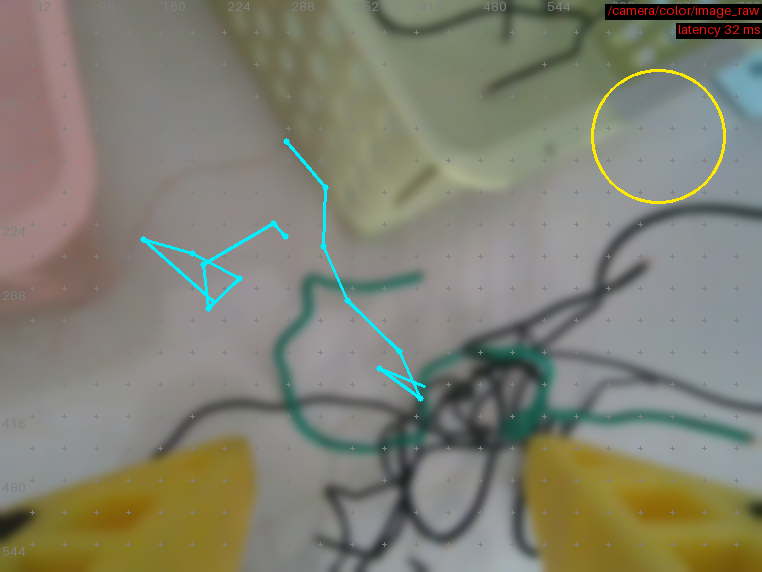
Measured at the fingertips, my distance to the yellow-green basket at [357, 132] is 3 inches.
